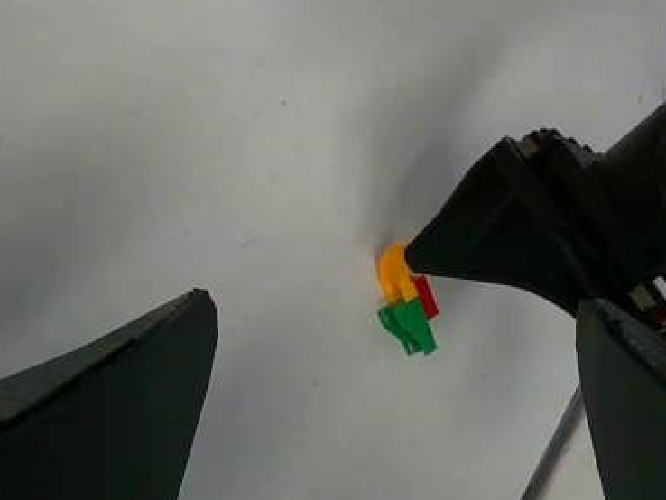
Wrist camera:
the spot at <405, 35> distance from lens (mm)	426
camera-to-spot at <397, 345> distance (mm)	392
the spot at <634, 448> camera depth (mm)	108
